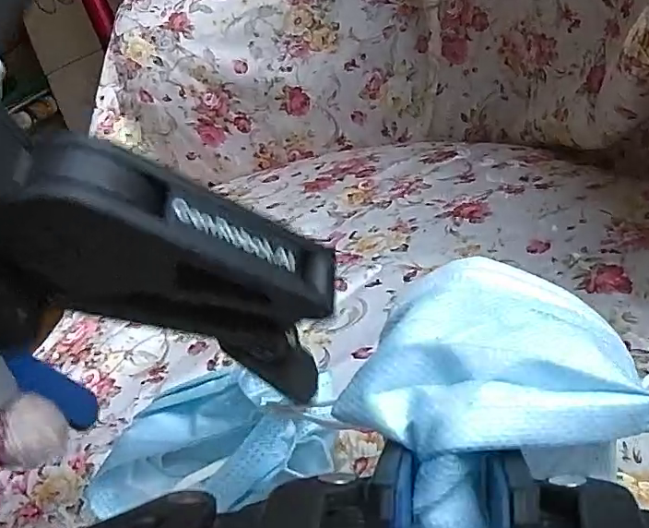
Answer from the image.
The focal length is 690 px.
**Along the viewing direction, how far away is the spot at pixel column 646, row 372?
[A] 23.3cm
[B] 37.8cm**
[A] 23.3cm

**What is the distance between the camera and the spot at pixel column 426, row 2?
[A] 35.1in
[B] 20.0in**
[B] 20.0in

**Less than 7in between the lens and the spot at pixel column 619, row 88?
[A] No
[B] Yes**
[A] No

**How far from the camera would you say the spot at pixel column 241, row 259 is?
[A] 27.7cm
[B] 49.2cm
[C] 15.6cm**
[C] 15.6cm

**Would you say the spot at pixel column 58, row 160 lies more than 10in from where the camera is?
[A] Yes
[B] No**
[B] No

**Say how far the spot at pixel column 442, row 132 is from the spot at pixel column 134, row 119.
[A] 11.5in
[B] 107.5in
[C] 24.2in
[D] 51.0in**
[A] 11.5in

